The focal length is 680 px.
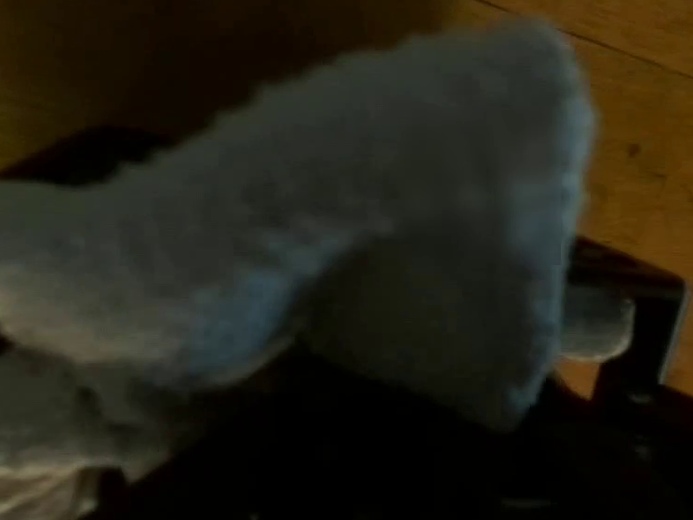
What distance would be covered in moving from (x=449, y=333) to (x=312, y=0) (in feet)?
0.52

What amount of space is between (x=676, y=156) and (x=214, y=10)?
0.19 meters

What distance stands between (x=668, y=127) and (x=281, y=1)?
6.30 inches

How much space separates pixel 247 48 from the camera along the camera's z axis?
23.5 cm

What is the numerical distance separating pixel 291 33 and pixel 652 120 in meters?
0.15

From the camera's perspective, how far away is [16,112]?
0.22 m

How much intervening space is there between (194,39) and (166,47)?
10 millimetres

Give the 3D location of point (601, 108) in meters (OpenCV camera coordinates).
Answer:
(0.098, -0.059, 0.268)

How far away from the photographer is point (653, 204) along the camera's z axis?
0.936 ft

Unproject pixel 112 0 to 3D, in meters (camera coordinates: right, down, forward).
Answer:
(-0.078, -0.086, 0.221)

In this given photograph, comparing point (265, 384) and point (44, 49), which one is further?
point (44, 49)

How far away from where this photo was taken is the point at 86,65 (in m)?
0.23

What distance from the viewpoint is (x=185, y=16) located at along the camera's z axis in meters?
0.23

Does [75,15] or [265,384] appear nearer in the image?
[265,384]

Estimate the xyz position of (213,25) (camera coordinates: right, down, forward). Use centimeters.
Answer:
(-4.6, -8.0, 23.0)

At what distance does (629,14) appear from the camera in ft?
0.85

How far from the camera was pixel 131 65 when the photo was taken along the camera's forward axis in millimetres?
228

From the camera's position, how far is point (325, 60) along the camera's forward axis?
241mm

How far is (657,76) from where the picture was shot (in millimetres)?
270

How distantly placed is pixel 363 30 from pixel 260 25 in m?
0.04
